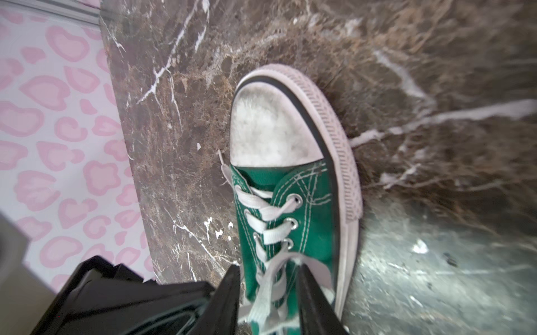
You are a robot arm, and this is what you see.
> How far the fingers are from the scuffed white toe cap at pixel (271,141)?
6.6 cm
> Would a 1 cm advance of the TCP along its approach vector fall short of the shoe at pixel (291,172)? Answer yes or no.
yes
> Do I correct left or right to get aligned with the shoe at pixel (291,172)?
right
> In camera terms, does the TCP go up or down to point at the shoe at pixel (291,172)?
up
